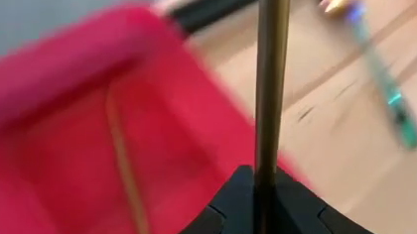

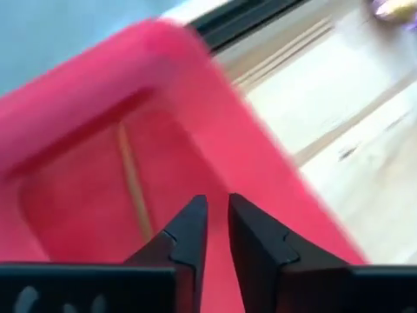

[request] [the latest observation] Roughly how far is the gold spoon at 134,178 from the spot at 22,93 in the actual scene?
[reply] Just about 7.8 cm.
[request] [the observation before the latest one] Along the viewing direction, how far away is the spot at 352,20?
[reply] That's 30.3 cm.
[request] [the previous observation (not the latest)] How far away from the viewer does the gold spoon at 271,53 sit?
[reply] Its depth is about 6.9 cm.
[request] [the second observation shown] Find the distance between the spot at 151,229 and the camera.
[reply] Looks like 16.4 cm.
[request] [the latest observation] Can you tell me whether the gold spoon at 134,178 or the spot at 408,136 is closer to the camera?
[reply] Should be the gold spoon at 134,178.
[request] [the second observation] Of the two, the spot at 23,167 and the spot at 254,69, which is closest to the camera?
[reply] the spot at 23,167
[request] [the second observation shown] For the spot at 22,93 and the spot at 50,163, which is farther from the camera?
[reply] The spot at 50,163 is farther.
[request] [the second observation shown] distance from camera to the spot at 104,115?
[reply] Estimated at 16.5 cm.
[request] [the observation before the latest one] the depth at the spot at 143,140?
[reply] That's 22.9 cm.
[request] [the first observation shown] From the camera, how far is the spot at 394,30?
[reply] 30.6 cm from the camera.
